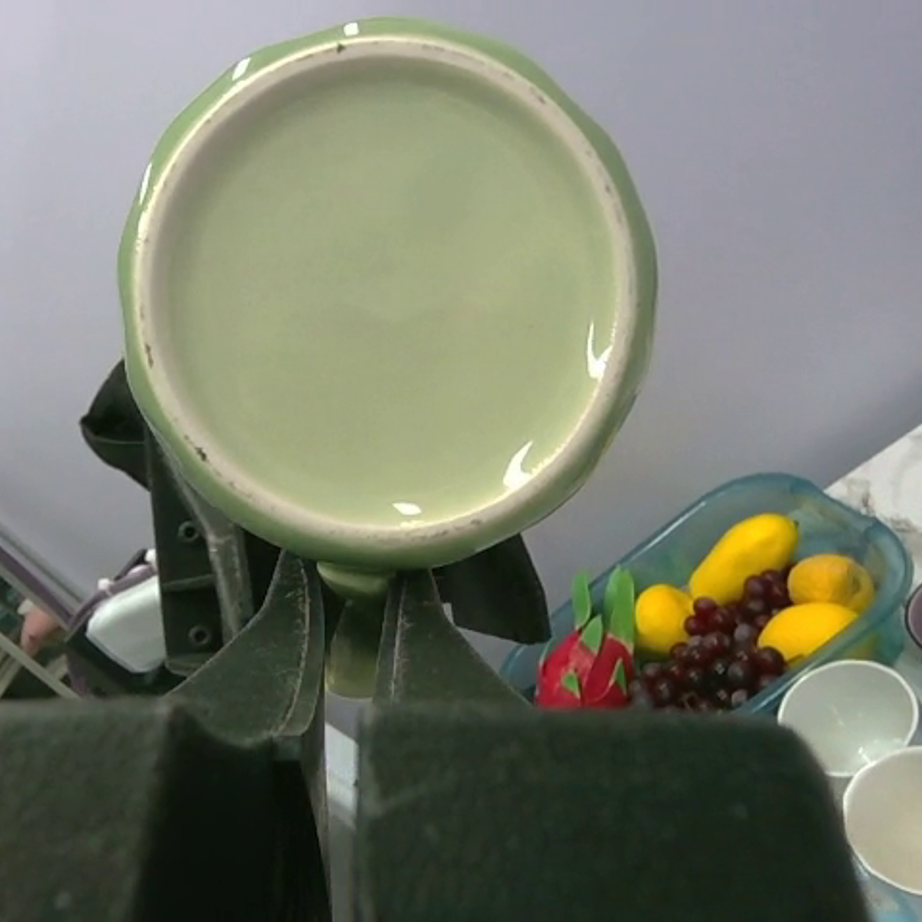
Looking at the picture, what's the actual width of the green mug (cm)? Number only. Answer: 7.5
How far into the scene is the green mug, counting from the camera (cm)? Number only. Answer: 10.7
